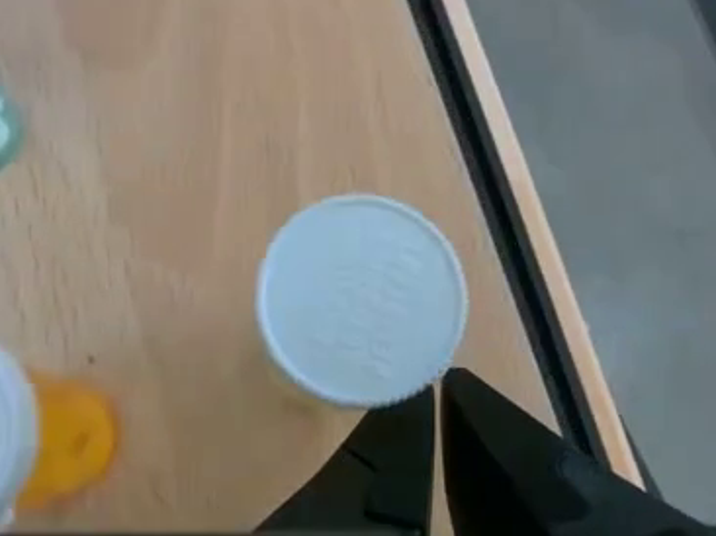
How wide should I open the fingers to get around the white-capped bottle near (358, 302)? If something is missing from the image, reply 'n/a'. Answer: 0.026 meters
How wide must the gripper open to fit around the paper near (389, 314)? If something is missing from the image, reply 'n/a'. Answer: n/a
